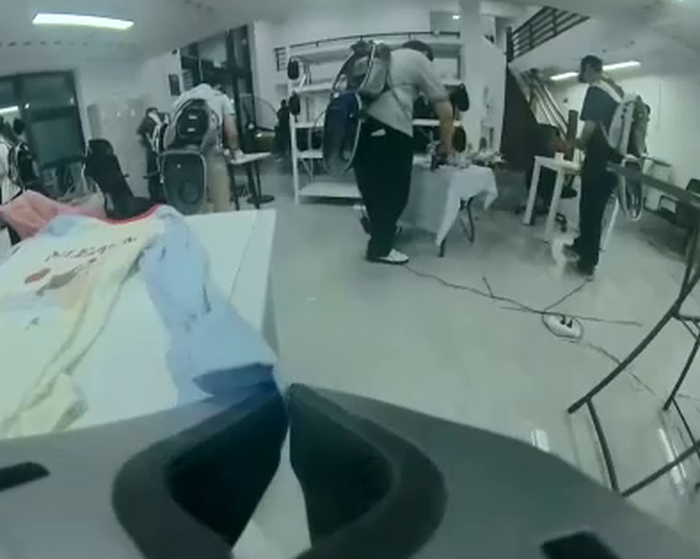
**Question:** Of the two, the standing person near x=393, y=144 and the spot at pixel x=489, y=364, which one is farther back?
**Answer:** The standing person near x=393, y=144 lies farther out.

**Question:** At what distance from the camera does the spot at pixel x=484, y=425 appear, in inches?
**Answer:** It's roughly 40.0 inches from the lens.

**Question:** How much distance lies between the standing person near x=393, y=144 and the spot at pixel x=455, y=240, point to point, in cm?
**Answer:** About 123.5 centimeters, straight-line.

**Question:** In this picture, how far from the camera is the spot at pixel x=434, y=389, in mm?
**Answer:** Looks like 1157 millimeters.

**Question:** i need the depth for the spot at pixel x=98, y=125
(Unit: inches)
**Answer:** Approximately 95.0 inches.

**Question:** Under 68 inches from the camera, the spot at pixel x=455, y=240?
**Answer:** no

